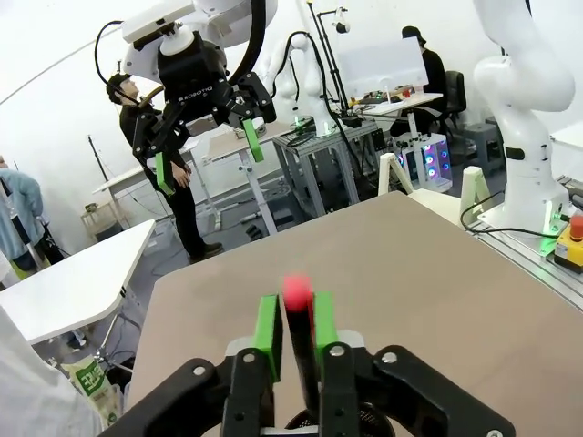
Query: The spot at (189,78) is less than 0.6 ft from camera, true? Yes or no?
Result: no
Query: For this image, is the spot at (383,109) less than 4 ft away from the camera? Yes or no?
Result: no
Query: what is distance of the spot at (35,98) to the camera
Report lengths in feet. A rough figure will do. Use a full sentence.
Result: From the viewpoint of this photo, the spot at (35,98) is 10 ft away.
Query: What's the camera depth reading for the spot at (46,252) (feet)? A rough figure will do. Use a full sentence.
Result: The spot at (46,252) appears at a camera distance of 8 ft.
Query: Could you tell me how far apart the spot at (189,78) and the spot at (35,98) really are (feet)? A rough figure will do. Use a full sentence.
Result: The straight-line distance between the spot at (189,78) and the spot at (35,98) is 15 ft.
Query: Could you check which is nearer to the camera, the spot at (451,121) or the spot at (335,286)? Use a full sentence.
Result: In the comparison between the spot at (451,121) and the spot at (335,286), the closer to the camera is the spot at (335,286).
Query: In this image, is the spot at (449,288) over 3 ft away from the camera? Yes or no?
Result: no
